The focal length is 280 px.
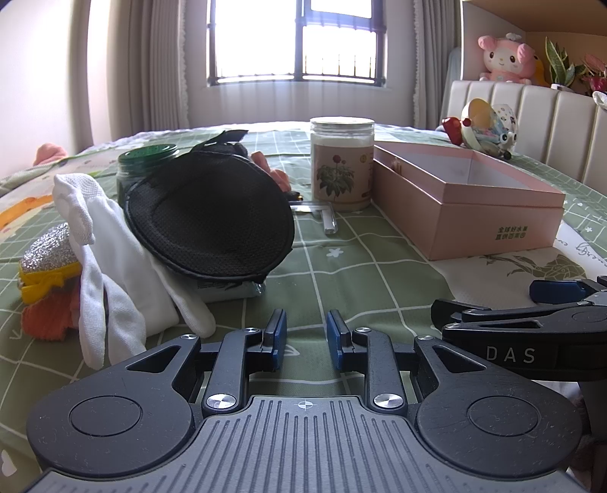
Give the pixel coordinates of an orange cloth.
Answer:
(45, 315)

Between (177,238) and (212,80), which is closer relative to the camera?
(177,238)

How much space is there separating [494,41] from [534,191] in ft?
5.072

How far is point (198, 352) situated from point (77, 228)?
0.093 m

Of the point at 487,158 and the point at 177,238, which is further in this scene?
the point at 487,158

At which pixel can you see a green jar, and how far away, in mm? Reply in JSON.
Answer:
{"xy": [146, 161], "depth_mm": 224}

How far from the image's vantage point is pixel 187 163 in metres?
0.206

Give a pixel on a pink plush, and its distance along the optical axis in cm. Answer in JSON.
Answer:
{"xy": [505, 58], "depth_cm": 95.3}

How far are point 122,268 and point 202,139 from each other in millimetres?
751

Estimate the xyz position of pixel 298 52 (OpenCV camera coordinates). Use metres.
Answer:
(-0.051, -1.530, 1.809)

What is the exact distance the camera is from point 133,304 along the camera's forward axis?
0.130 meters

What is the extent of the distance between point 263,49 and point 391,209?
2.155m

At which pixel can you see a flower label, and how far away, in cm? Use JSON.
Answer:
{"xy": [342, 162], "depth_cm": 28.8}

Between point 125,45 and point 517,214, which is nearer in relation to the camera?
point 517,214

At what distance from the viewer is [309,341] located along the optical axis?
14.8cm

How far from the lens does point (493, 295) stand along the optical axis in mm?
179

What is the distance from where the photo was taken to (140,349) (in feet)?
0.385

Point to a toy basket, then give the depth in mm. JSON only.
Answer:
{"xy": [489, 128], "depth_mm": 757}

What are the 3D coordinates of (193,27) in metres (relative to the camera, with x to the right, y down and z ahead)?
(-0.840, -1.680, 1.525)

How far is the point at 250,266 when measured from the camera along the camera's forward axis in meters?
0.168

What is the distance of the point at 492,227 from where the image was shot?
212mm

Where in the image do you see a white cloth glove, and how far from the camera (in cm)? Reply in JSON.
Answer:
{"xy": [109, 265], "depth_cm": 13.6}

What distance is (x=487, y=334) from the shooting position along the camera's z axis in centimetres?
9.1
